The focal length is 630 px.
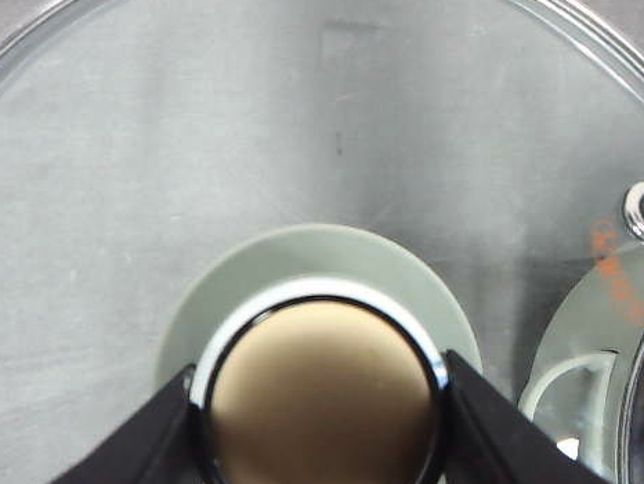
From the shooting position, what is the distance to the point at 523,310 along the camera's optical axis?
40.8 centimetres

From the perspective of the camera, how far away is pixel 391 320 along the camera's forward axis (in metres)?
0.111

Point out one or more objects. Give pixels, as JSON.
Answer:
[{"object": "glass lid", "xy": [219, 141]}]

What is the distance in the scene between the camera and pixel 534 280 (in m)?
0.413

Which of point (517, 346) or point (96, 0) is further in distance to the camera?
point (517, 346)

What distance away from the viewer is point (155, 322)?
41.1 cm

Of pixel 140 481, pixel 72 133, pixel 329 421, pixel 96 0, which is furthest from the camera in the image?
pixel 72 133

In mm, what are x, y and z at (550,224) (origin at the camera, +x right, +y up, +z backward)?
(155, 12, -424)

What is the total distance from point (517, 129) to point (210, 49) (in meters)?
0.225

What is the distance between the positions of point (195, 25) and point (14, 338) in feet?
0.800

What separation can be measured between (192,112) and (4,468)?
0.840 feet

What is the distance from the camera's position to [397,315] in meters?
0.111

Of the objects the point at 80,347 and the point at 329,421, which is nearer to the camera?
the point at 329,421

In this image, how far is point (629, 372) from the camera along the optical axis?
0.289m

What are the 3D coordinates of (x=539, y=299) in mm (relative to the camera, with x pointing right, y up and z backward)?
(142, -37, -409)

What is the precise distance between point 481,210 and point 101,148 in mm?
263

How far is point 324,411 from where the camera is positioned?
106mm

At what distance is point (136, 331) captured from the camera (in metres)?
0.411
